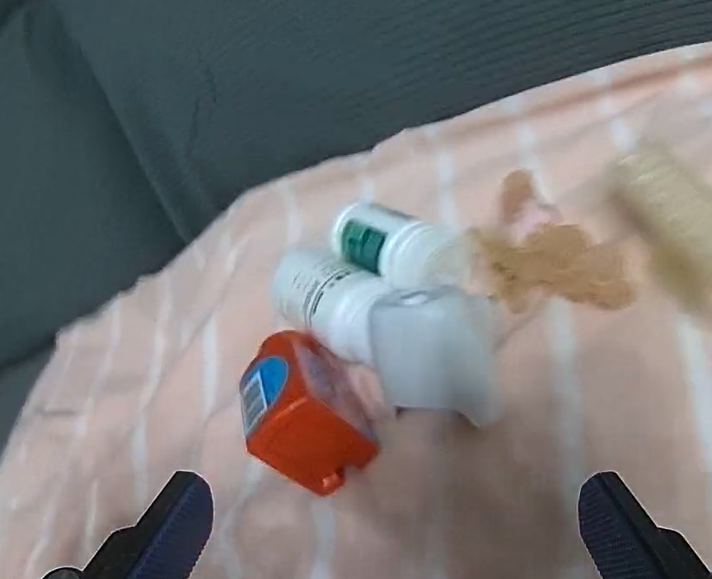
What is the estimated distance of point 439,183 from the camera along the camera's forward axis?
302 millimetres

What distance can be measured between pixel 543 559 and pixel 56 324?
0.495 m

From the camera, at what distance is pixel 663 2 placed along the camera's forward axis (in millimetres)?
208

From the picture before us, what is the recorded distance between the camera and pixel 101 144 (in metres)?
0.381

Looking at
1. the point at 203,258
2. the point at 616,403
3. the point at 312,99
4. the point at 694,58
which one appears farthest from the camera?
the point at 203,258

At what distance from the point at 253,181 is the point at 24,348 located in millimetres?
374

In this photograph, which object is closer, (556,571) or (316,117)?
(556,571)

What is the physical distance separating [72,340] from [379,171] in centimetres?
32.4

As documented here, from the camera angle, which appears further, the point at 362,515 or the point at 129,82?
the point at 129,82

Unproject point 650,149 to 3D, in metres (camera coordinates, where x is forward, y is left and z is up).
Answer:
(0.177, -0.118, 0.060)

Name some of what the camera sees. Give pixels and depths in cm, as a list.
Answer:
- green label (381, 239): 24.9 cm
- blue barcode label (264, 391): 20.1 cm
- white plastic holder (438, 355): 18.4 cm
- pink striped cloth (655, 446): 15.1 cm

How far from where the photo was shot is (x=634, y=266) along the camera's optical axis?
7.83 inches

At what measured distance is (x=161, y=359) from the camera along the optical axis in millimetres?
383

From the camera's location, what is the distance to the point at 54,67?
0.350 m

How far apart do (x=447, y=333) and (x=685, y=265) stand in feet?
0.326

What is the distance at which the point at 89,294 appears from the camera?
0.438 meters

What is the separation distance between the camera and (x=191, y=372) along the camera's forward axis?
315 mm

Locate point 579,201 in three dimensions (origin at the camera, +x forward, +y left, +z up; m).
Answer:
(0.236, -0.111, 0.046)
